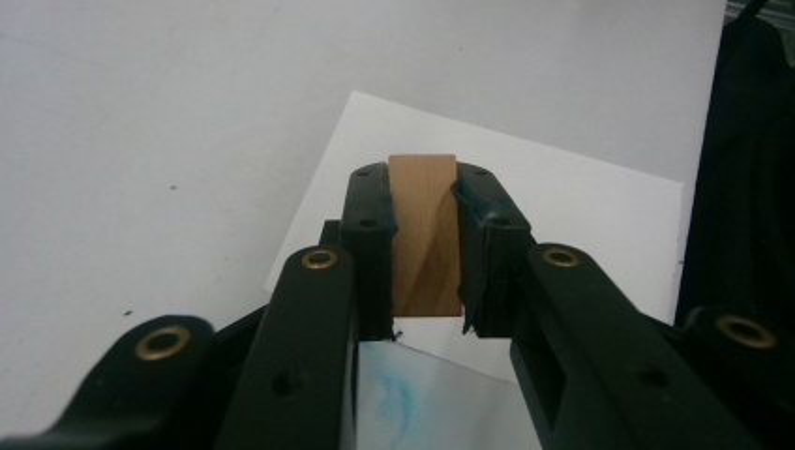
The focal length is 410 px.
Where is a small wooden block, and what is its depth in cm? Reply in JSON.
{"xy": [426, 267], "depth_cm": 10.2}
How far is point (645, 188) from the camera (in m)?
0.170
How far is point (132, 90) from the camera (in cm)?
19.8
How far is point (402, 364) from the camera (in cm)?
15.2
